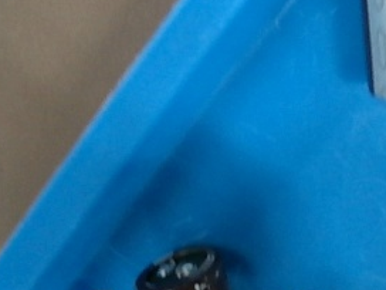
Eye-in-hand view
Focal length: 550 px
So how far away from us is the surface at (97, 143) in this picture? 15.5cm
Using depth, how far is the surface at (97, 143) from the tray at (206, 70)? 3.7cm
Guess how far the surface at (58, 83) is from the lens. 18.6cm
How far do you reckon the surface at (231, 128) is from the surface at (182, 41)? 4.4cm
Depth of the tray at (206, 70) from the viewer? 15.6cm
Give the 3D distance separating the surface at (373, 208) and the surface at (167, 172). 7.0cm
Does the surface at (182, 41) fall at a range of less than 29cm from the camera? Answer yes or no. Yes
